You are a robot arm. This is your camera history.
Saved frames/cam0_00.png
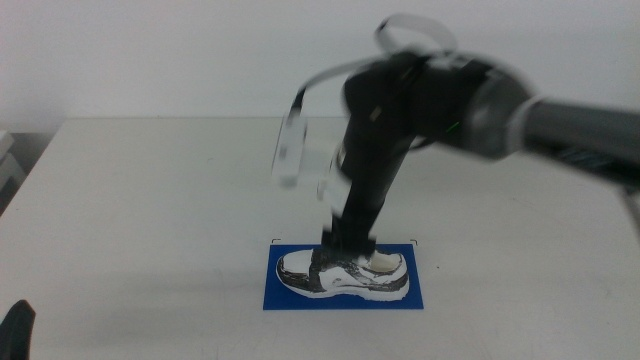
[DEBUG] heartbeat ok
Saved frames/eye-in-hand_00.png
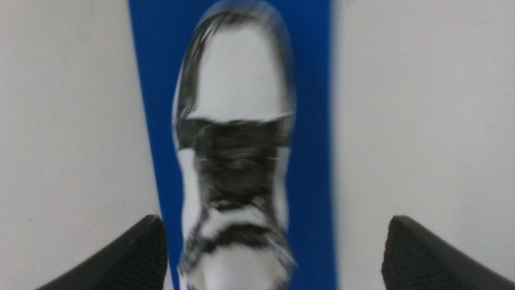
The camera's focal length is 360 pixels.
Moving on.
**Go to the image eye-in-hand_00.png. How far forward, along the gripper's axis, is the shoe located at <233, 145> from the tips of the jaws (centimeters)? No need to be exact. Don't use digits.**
five centimetres

